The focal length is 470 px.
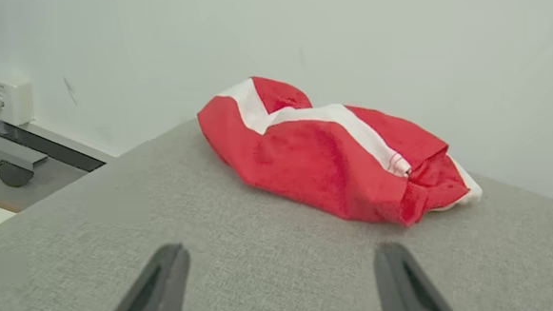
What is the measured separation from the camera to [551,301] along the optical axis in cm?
29.7

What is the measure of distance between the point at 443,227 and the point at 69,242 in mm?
264

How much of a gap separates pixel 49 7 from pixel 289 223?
0.779 metres

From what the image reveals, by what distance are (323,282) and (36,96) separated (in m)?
0.918

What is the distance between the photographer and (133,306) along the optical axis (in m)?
0.080

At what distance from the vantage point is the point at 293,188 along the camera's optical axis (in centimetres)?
34.9

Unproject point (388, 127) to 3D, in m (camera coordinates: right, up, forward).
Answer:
(0.093, 0.023, 0.392)

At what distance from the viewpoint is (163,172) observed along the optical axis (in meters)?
0.381

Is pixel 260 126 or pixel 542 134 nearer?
pixel 260 126

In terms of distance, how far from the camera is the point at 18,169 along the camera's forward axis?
0.908 metres

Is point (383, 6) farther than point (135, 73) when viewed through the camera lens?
No

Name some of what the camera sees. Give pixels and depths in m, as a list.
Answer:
- garment [328,156]: 0.349 m

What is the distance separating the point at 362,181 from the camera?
12.75 inches

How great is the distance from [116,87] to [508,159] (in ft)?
2.268

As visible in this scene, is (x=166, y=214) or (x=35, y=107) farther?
(x=35, y=107)

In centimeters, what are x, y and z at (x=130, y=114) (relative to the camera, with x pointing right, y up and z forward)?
(-28.2, 7.9, 91.3)

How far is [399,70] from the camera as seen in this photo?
2.250 feet

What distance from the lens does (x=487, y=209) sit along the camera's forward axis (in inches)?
15.53
